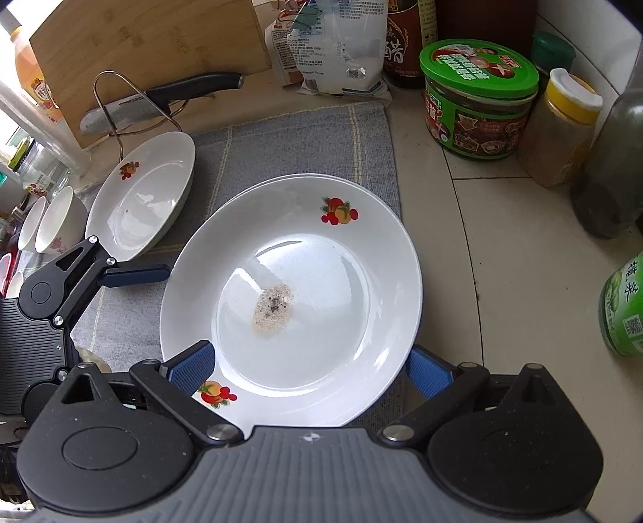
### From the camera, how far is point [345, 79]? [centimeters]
25.8 cm.

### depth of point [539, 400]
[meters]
0.066 m.

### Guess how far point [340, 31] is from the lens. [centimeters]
21.6 cm.

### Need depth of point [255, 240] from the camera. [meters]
0.211 m.

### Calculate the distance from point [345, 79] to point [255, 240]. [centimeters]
19.8 cm.

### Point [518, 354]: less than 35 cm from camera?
Yes.

